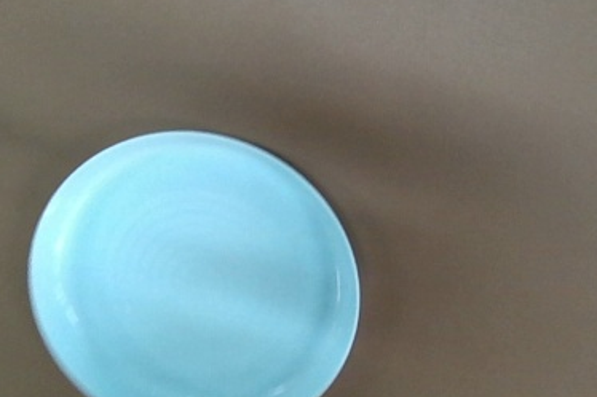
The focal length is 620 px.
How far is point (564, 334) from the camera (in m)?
0.351
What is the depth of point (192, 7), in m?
0.315
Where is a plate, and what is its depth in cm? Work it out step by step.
Location: (195, 279)
Edges: (29, 286), (358, 286)
Size in the image = 358 − 29 = 329 px
Real size ≈ 18.6 cm
Distance from the camera = focal length × real size ÷ size in the image = 620 × 18.6 ÷ 329 = 35.1 cm
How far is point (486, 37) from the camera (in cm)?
30.9
